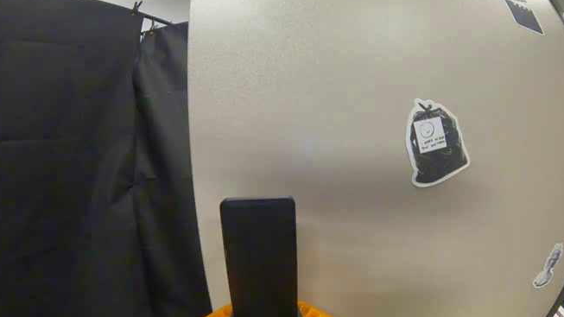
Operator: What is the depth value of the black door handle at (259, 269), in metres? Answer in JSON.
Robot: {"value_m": 0.107}
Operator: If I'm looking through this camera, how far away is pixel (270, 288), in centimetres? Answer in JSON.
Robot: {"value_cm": 10.7}
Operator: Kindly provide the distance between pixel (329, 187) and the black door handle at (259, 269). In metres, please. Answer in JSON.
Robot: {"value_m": 0.058}
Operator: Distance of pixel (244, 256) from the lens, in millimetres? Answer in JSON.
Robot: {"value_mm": 107}
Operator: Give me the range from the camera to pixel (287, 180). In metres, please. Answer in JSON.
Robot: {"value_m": 0.139}
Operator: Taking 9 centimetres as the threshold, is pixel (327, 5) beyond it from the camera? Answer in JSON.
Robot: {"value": true}
